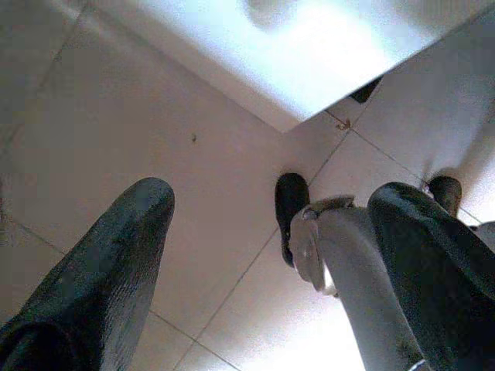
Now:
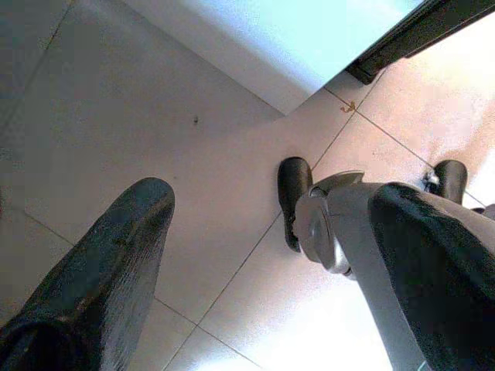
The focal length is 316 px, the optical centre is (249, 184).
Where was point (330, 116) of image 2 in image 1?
[326, 133]
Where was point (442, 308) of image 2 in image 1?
on the gripper
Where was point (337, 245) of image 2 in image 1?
[326, 269]
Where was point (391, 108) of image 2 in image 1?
[386, 126]
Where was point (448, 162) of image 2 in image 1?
[442, 179]
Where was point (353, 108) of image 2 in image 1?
[348, 126]
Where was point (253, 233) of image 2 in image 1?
[250, 248]
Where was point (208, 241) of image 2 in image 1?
[206, 256]
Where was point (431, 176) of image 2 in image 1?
[426, 192]
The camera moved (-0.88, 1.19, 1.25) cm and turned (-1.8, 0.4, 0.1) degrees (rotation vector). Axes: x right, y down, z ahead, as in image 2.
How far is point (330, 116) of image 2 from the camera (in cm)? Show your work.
In image 1: (326, 133)
Lens distortion: small
Without the rotation = (326, 133) rotated by (1.8, -0.4, -0.1) degrees = (324, 123)
Shift in y = 123 - 116 = 7 px, too small to triangulate
Estimated depth ≈ 59.9 cm
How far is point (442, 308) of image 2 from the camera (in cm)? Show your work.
In image 1: it moves with the camera, so can't triangulate
Estimated depth ≈ 6.9 cm
